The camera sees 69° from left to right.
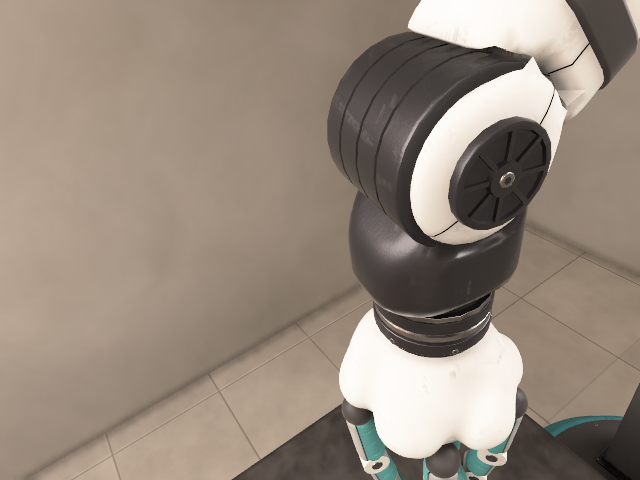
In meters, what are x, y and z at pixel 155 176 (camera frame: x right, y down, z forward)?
(-0.471, -0.182, 1.324)

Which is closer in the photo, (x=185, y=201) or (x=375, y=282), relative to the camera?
(x=375, y=282)

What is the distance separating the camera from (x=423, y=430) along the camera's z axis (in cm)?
22.9

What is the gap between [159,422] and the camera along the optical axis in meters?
1.647

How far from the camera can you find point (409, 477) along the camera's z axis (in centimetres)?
68.8

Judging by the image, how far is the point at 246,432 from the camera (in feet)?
5.166

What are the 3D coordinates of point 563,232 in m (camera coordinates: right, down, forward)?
(1.130, -0.035, 2.144)

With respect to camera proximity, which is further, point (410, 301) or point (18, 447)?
point (18, 447)

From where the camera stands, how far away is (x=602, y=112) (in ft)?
5.795

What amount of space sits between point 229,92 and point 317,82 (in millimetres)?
306

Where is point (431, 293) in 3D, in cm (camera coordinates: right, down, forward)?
(4.5, 2.2, 18.7)

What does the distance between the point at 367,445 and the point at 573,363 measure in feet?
5.371

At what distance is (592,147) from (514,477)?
5.274 feet

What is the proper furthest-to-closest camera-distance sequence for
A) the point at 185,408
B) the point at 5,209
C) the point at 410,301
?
1. the point at 185,408
2. the point at 5,209
3. the point at 410,301

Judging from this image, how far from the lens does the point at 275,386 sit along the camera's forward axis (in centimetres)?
171.0

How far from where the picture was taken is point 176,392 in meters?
1.742

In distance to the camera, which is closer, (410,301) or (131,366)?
(410,301)

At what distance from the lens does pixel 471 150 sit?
144 mm

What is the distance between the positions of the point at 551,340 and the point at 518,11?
5.998 ft

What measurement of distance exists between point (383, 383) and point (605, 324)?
6.093 ft

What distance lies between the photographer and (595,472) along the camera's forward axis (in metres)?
0.664

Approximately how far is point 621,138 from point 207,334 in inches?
67.70

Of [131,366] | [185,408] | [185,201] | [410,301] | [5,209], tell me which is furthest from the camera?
[185,408]
